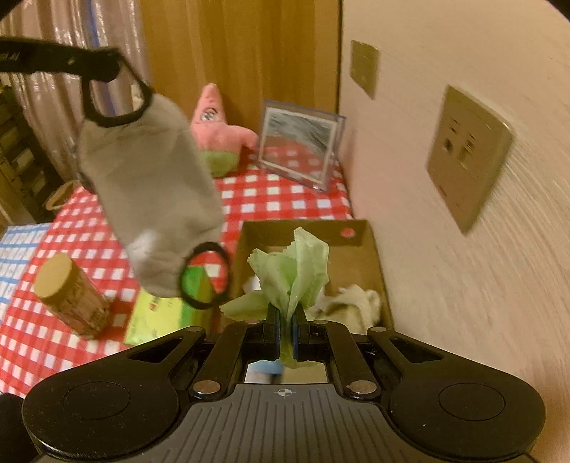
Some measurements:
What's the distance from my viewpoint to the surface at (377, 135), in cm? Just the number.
36.9
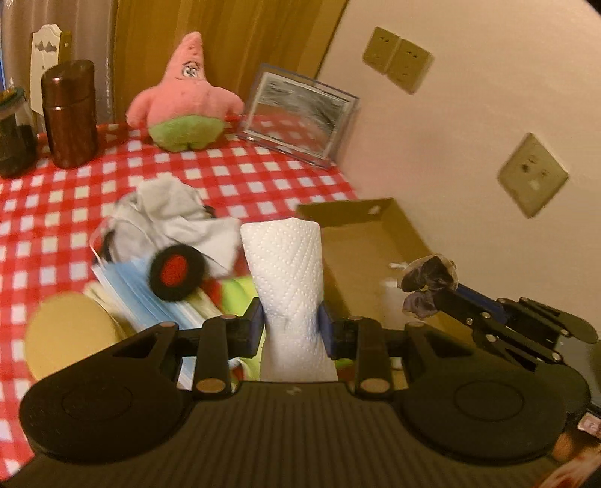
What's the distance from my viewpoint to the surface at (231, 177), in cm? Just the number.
51.2
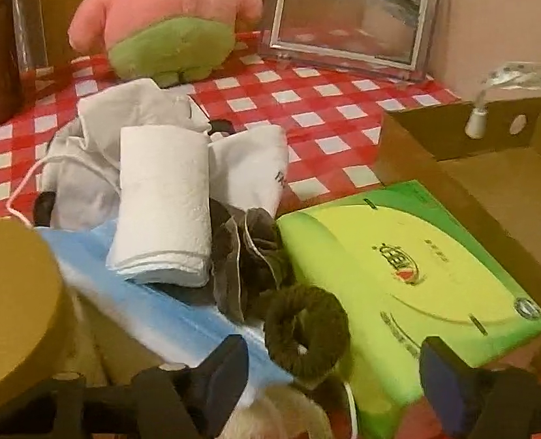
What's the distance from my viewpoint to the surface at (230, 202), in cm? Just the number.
33.9
